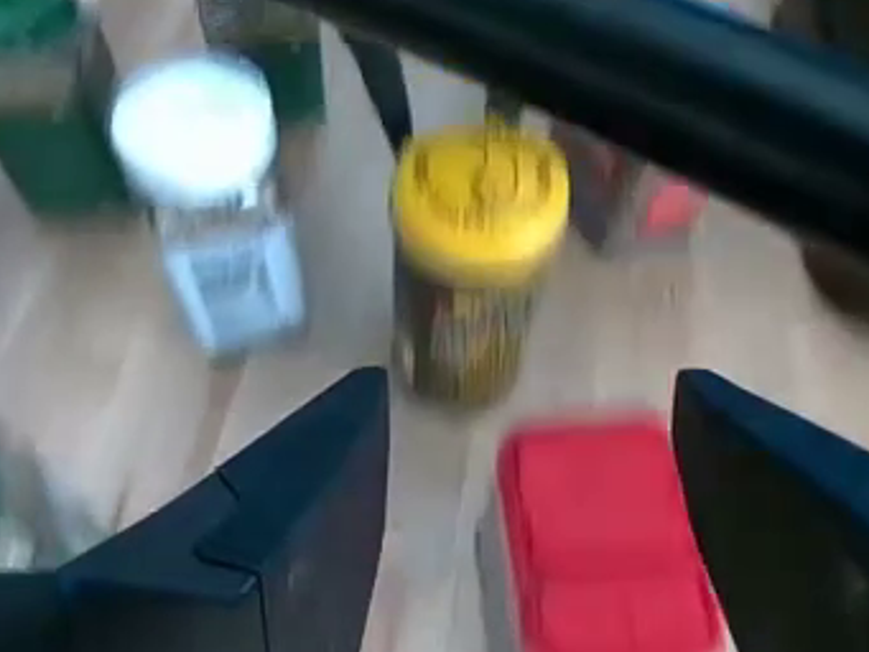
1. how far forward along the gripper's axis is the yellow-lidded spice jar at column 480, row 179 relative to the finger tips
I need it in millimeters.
115 mm
